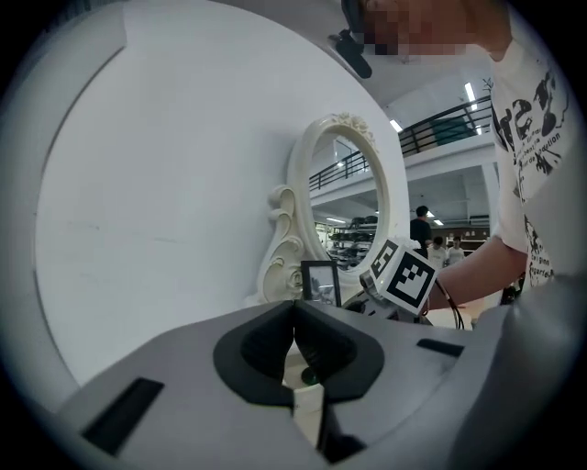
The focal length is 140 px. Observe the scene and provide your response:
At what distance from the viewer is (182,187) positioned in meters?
0.279

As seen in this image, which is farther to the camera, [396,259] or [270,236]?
[270,236]

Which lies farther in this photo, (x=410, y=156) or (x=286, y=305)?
(x=410, y=156)

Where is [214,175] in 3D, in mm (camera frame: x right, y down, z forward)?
(-203, -150, 314)

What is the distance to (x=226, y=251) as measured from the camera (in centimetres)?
33.1

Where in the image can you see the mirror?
[348, 203]

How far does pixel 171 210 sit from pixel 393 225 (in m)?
0.863

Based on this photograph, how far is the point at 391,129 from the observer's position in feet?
2.700

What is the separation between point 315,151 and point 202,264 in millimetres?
491

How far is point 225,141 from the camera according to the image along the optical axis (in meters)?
0.320

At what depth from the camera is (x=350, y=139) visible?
53.2 cm

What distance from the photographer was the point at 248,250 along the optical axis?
1.166 feet

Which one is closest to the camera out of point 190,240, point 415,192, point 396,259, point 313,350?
point 313,350

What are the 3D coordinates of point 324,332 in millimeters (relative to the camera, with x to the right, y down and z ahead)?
(18, 57, 69)

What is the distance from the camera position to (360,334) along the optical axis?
5.5 cm

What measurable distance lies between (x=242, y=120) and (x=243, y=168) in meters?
0.166

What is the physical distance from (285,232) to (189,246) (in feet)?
0.798

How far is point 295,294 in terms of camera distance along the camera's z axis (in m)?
0.351
